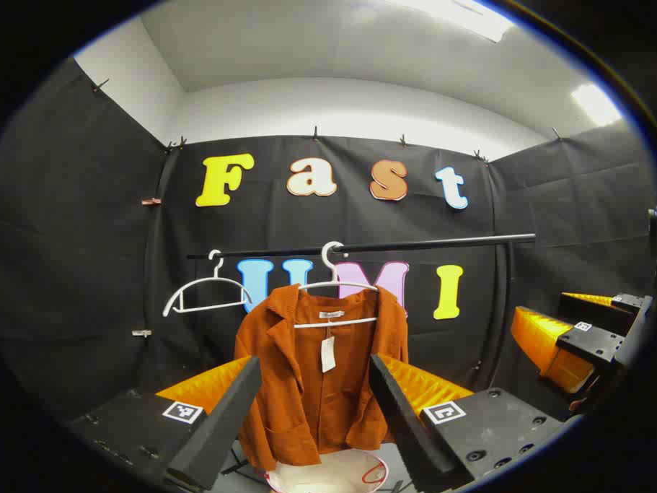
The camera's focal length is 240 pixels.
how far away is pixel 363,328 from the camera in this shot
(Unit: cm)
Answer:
51.2 centimeters
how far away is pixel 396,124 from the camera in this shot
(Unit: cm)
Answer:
127.5 centimeters
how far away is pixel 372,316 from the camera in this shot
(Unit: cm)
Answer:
51.5 centimeters
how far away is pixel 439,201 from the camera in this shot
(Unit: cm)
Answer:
102.4 centimeters
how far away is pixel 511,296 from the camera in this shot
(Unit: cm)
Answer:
89.3 centimeters
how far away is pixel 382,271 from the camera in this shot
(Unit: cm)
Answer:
95.8 centimeters
